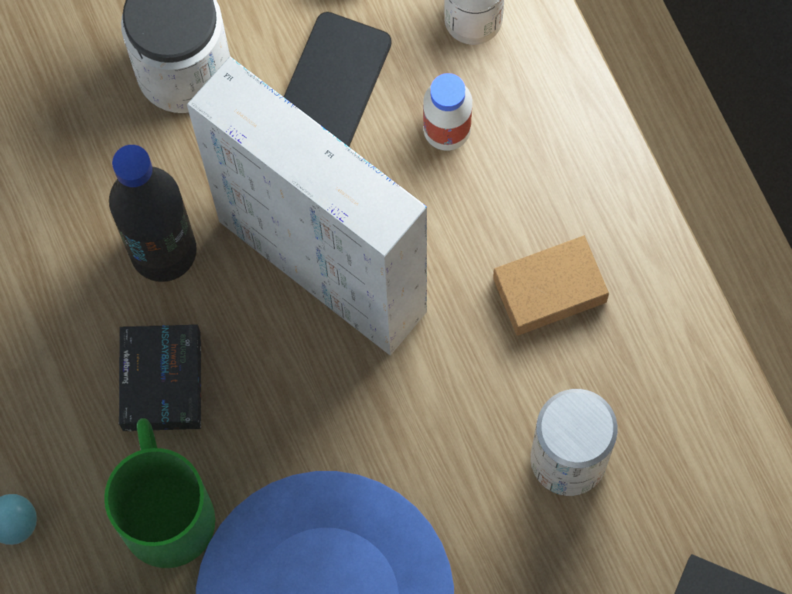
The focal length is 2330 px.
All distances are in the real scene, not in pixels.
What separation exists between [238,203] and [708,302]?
1.393 ft

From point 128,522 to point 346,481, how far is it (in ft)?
0.624

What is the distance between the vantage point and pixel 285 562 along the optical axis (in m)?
1.982

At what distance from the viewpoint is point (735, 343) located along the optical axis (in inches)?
80.11

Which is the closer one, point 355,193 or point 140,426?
point 355,193

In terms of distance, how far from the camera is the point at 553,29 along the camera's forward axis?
6.953ft

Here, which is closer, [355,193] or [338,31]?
[355,193]

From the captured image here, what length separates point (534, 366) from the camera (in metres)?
2.031

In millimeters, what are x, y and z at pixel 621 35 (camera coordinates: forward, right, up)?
(2792, 270, 314)

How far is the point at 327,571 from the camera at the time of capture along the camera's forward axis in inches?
77.92

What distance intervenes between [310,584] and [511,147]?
431mm

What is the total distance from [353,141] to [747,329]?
76.4cm

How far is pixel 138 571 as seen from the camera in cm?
198.5

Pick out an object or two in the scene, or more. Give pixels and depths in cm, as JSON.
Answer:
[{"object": "phone", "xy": [338, 73], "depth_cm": 210.1}]

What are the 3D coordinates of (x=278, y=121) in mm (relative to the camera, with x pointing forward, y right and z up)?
(1786, -90, 135)

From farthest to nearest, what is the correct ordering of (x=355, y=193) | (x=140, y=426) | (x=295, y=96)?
(x=295, y=96) > (x=140, y=426) > (x=355, y=193)

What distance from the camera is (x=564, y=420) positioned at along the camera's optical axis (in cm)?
189.2

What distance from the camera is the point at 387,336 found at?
198.0cm
